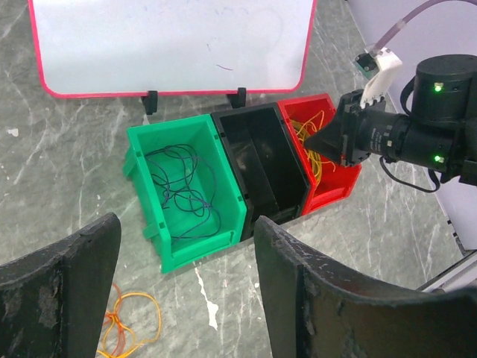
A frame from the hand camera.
Tell me how much farther the gripper must advance to line up with the pink-framed whiteboard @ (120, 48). (Unit: metres) Answer in JSON.
Answer: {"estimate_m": 0.333}
Does the pink-framed whiteboard lie left or right of the jaws? Answer in JSON.
Answer: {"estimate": "left"}
